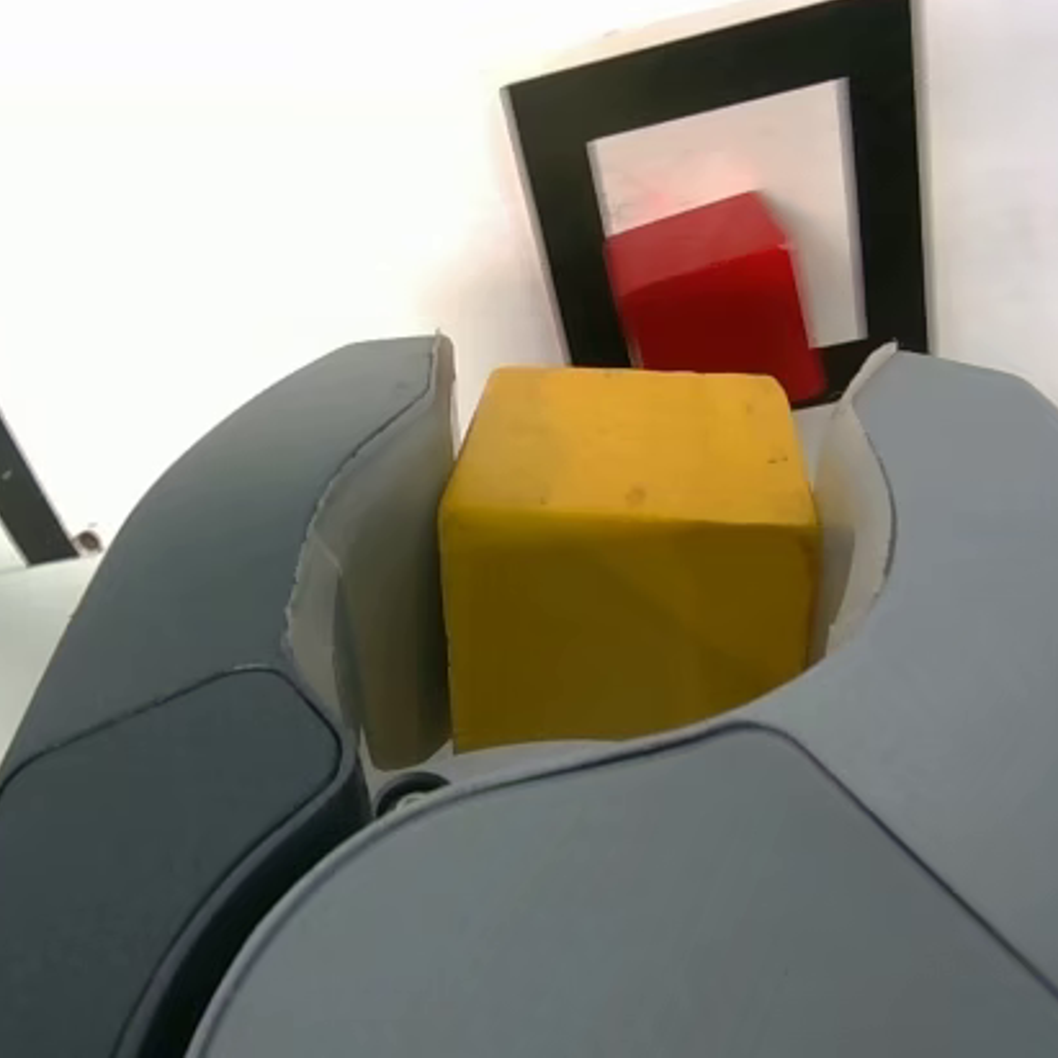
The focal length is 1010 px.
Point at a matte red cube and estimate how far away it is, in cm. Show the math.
Pixel: (706, 292)
Edge pixels: (628, 337), (799, 290)
Apparent size = sqrt((799 - 628)**2 + (337 - 290)**2) = 177 px
Real size ~ 4.0 cm
Depth = focal length * real size / apparent size = 1010 * 4.0 / 177 = 22.8 cm
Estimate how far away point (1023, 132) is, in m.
0.243
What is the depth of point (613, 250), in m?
0.256
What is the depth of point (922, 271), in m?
0.262
